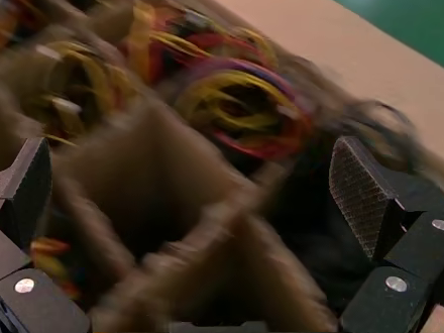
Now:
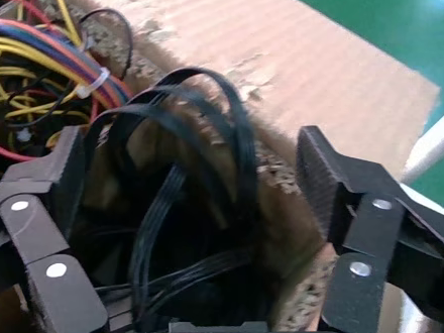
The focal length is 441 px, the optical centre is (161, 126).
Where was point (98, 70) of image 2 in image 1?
[301, 98]
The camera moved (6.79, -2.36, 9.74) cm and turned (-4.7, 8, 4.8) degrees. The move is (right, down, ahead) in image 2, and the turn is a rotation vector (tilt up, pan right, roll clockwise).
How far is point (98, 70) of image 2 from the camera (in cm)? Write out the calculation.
Match in image 1: (301, 98)
Lens distortion: small
Corrected for the turn = (301, 98) rotated by (4.7, -8, -4.8) degrees = (232, 54)
Disparity in x = 232 - 98 = 134 px
Pixels from centre = 232 - 161 = 71 px
Depth = (focal length * move right - pixels from centre * move ahead) / disparity = (441 * 6.79 - 71 * 9.74) / 134 = (2994.39 - 691.54) / 134 = 2302.85 / 134 = 17.2 cm
